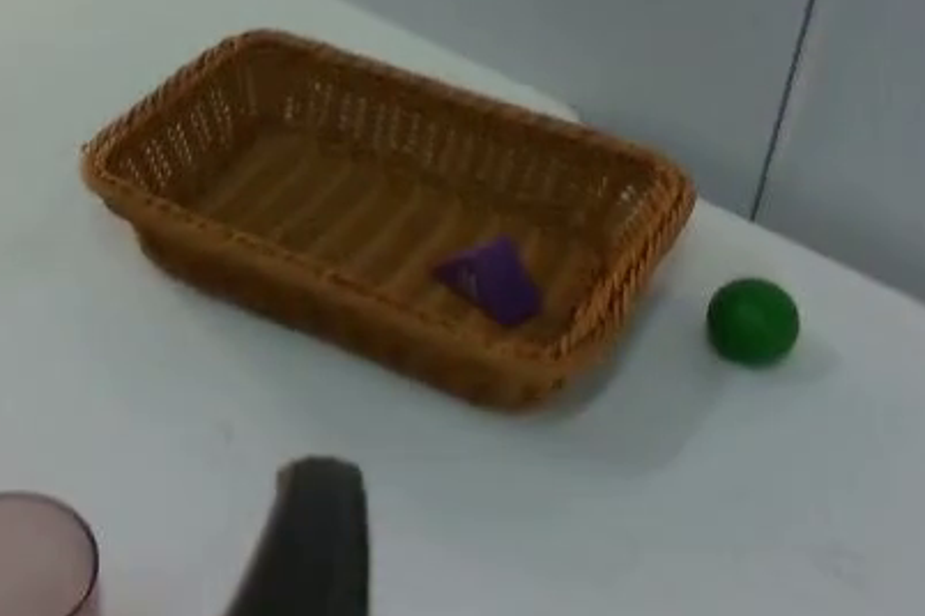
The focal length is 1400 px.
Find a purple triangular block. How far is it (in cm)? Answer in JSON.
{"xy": [488, 276], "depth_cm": 73.5}
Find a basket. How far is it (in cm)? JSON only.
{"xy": [300, 175], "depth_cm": 84.6}
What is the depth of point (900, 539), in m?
0.640
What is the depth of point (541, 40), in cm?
93.2
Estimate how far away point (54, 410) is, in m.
0.694
